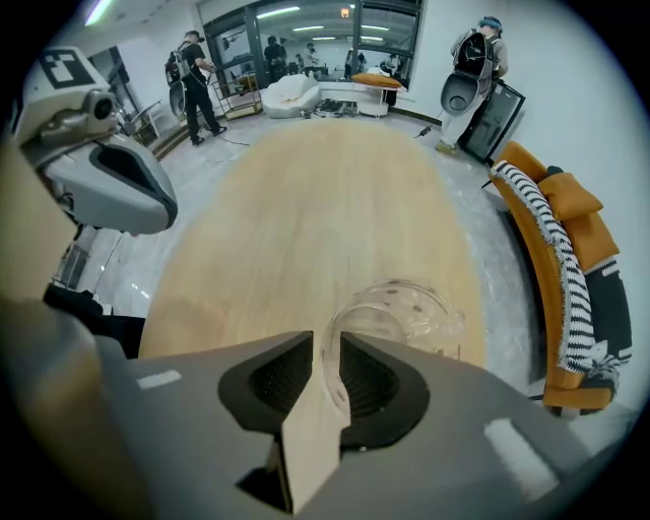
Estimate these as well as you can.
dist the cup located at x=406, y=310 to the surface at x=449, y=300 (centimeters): 9.1
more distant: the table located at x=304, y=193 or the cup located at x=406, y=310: table
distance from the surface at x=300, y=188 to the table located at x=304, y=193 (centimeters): 1.6
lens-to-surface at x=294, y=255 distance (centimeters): 19.0
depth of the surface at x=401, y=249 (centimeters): 19.1
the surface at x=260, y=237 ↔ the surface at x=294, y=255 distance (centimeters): 6.0
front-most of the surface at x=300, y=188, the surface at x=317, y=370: surface at x=317, y=370
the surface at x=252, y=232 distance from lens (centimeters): 20.8
